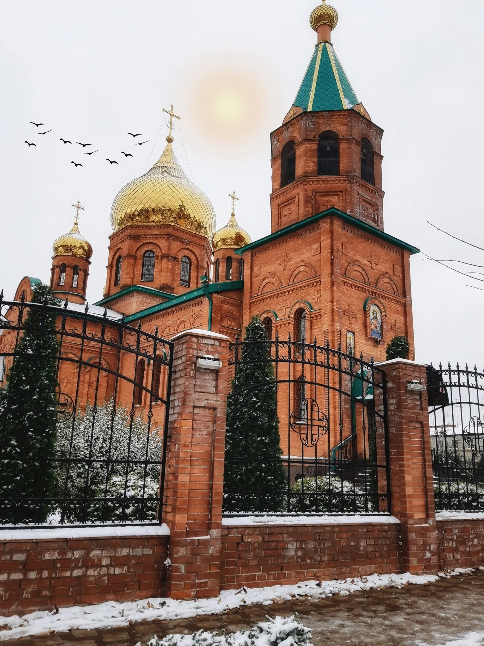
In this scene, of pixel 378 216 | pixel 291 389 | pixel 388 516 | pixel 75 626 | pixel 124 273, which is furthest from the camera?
pixel 124 273

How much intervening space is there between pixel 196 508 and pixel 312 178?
46.4 ft

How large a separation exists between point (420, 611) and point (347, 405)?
8.89 m

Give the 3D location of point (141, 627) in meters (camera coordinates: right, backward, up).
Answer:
(-0.73, -3.70, -2.22)

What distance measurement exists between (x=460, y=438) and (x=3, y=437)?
1246 cm

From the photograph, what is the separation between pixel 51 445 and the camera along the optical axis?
5.71 metres

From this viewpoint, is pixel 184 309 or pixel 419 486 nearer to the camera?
pixel 419 486

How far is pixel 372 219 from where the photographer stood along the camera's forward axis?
55.6 ft

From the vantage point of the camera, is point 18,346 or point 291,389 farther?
point 291,389

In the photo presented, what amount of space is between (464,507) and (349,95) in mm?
15472

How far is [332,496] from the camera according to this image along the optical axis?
5836 millimetres

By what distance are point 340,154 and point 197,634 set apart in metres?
16.2

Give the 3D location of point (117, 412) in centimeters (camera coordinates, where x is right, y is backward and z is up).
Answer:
(-356, -1447, -256)

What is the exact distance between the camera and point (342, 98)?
58.2 ft

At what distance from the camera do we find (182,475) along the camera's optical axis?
14.7ft

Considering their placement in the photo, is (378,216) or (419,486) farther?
(378,216)

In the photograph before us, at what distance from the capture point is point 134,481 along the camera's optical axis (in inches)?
249

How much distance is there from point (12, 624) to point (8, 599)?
20 centimetres

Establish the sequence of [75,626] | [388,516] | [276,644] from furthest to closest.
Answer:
[388,516] → [75,626] → [276,644]

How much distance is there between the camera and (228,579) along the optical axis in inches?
183

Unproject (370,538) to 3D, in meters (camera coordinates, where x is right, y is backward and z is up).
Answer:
(1.40, -5.50, -2.34)

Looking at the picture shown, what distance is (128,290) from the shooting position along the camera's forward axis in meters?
23.8

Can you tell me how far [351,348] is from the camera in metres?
14.0
